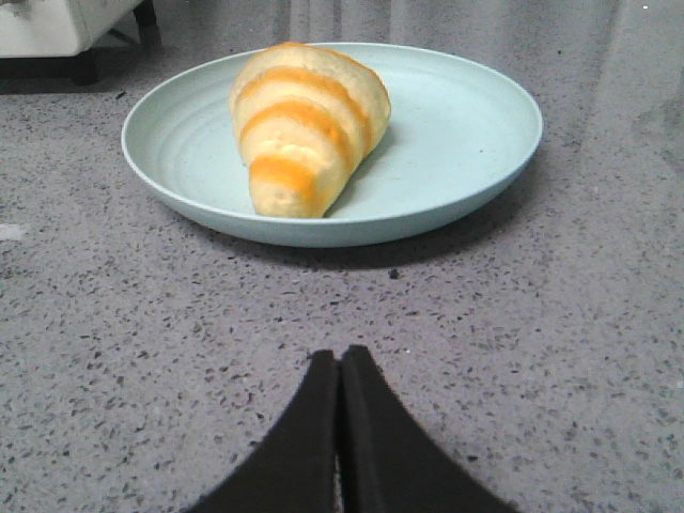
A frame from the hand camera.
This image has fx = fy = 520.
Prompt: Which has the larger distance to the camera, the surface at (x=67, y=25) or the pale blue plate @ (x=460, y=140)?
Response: the surface at (x=67, y=25)

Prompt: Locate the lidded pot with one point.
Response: I'd need a view that shows the lidded pot, and this one doesn't.

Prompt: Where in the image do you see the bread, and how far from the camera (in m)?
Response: (x=305, y=122), 0.227 m

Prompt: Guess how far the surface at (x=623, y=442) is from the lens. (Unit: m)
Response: 0.145 m

